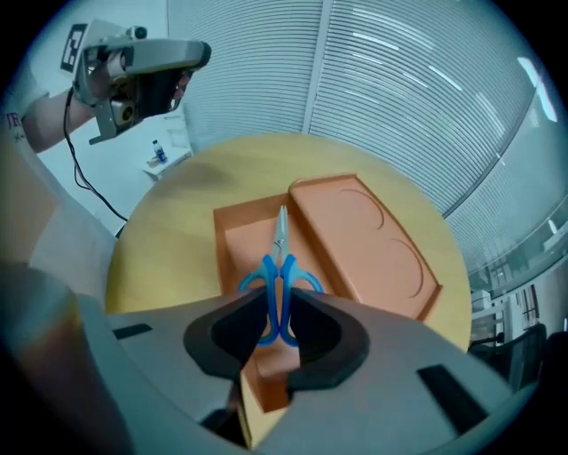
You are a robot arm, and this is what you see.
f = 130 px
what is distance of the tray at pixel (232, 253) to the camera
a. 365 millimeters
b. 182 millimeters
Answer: b.
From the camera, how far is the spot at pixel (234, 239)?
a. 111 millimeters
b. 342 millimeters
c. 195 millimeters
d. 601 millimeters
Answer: c.
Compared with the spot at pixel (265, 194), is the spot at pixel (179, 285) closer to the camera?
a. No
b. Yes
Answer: b.
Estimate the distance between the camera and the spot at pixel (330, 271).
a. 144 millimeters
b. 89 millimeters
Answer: a.
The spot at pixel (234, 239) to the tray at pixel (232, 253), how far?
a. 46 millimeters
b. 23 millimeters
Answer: b.
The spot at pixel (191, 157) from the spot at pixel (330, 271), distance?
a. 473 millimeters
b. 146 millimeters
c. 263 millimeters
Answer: a.
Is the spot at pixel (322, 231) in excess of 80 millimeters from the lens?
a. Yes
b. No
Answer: a.
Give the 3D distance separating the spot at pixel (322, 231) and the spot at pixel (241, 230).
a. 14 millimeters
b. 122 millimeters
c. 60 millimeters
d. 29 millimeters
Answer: b.
